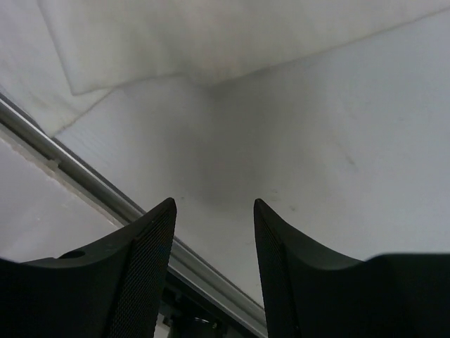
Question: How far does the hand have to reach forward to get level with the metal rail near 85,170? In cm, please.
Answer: 5.3 cm

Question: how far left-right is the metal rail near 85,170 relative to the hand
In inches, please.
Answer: left by 4.0 in

